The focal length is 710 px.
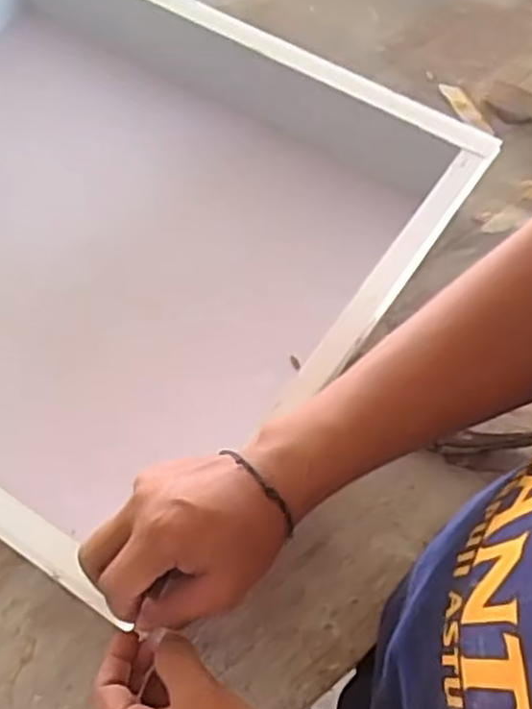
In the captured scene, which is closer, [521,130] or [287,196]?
[287,196]

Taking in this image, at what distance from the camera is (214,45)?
2.144 ft

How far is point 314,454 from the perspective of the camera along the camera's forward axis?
379 millimetres

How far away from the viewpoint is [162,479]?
37.6 cm

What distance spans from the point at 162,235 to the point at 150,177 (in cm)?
5.1

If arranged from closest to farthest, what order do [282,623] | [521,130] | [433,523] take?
[282,623] < [433,523] < [521,130]

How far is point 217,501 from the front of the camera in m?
0.364

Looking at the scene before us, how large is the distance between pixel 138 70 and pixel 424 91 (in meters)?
0.287

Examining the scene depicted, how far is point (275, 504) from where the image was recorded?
0.374 meters

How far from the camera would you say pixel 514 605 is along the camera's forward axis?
0.974ft

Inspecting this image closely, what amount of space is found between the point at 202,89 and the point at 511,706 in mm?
570

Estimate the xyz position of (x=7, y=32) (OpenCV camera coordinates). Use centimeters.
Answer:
(-22.3, -27.2, 61.4)

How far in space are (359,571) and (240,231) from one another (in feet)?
1.014

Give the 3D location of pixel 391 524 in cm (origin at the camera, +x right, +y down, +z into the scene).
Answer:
(8.7, 12.3, 52.0)

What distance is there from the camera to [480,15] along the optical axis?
82.3cm

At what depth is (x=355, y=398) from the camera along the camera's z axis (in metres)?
0.377

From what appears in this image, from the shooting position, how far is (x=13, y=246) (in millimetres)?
605

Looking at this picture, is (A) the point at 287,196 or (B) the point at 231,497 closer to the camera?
(B) the point at 231,497

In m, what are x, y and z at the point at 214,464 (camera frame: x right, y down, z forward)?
(-0.030, 0.062, 0.391)

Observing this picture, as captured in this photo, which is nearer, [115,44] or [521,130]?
[115,44]

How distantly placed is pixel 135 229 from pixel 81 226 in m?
0.047

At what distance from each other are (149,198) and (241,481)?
33.5 centimetres

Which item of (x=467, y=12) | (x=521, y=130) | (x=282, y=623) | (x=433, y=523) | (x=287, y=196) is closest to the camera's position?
(x=282, y=623)
